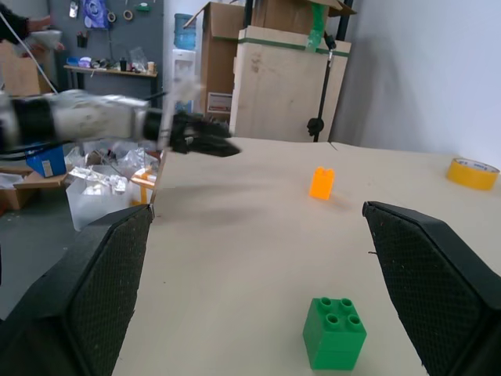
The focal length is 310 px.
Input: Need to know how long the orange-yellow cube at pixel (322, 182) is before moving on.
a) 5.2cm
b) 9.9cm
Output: a
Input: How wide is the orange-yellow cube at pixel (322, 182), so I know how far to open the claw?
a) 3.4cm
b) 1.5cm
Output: a
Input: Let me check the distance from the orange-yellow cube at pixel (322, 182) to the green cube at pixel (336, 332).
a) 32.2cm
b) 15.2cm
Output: a
